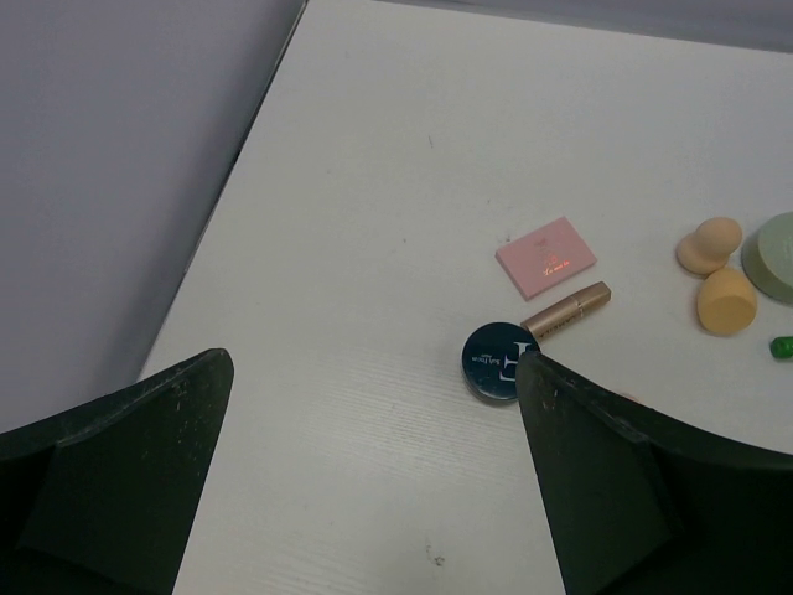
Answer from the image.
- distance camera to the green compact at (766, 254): 0.39 m.
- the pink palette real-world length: 0.07 m.
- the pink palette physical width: 0.05 m.
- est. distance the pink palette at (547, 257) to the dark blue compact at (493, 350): 0.11 m.
